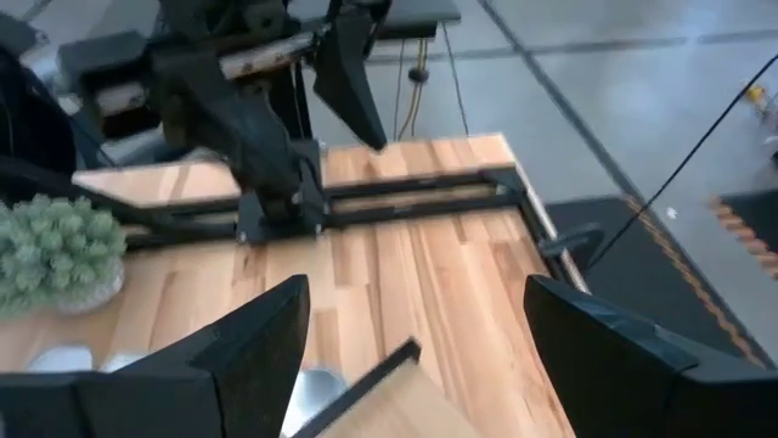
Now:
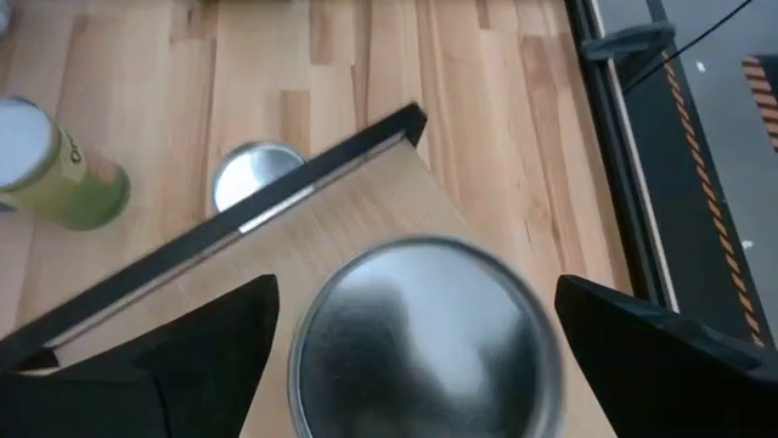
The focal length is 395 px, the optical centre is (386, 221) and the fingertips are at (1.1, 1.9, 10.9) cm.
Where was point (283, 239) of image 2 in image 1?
out of view
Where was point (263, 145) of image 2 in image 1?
[306, 369]
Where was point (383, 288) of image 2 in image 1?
out of view
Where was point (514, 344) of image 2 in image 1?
out of view
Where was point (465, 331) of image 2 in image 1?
out of view
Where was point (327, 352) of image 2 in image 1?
out of view
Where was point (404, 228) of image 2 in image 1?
[419, 432]
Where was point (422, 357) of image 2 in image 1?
out of view
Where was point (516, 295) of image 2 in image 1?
out of view
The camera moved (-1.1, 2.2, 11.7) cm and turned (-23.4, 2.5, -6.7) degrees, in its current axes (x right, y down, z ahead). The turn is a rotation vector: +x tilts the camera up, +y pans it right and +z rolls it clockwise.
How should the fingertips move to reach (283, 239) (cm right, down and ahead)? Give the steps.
Match in image 1: out of view, so can't triangulate
Depth by eye ~ 20.0 cm
Right of the camera = (x - centre x) * depth / focal length = (283 - 386) * 20.0 / 395 = -5.2 cm
Down from the camera = (y - centre y) * depth / focal length = (239 - 221) * 20.0 / 395 = 0.9 cm
From the fingertips = (right, down, depth) - fingertips = (-5.2, 0.9, 20.0) - (1.1, 1.9, 10.9) = (-6.3, -1.0, 9.1) cm
Between the fingers? no
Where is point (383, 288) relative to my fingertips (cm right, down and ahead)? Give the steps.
Match in image 1: out of view, so can't triangulate
Depth by eye ~ 10.2 cm
Right of the camera = (x - centre x) * depth / focal length = (383 - 386) * 10.2 / 395 = -0.1 cm
Down from the camera = (y - centre y) * depth / focal length = (288 - 221) * 10.2 / 395 = 1.7 cm
From the fingertips = (right, down, depth) - fingertips = (-0.1, 1.7, 10.2) - (1.1, 1.9, 10.9) = (-1.2, -0.2, -0.7) cm
Between the fingers? yes
